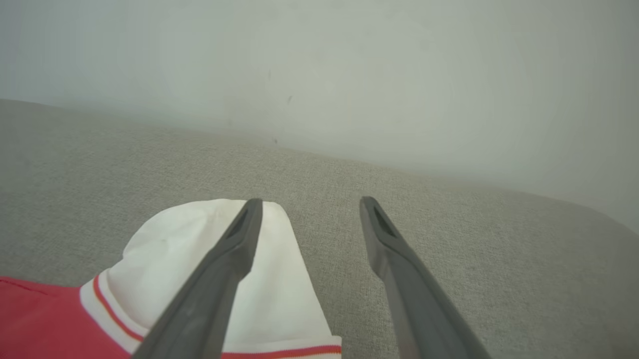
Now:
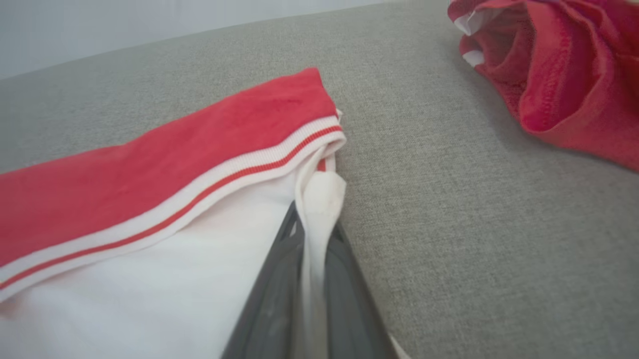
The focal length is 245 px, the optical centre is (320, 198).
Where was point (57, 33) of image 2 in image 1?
[182, 74]
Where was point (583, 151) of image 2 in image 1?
out of view
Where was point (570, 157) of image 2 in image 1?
out of view
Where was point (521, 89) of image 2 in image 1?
out of view
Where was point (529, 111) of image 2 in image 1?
out of view
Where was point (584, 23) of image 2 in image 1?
out of view
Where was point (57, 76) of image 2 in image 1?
[165, 183]
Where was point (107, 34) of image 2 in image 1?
[228, 94]
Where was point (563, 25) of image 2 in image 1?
out of view
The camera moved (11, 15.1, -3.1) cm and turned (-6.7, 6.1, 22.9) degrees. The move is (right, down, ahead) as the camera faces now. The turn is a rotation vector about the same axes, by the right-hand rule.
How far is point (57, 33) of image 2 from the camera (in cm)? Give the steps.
Same point in image 1: (182, 74)
Lens distortion: too large to triangulate
Depth ≈ 40.1 cm
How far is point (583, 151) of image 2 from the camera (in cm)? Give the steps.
Same point in image 1: out of view, so can't triangulate
Depth ≈ 12.3 cm
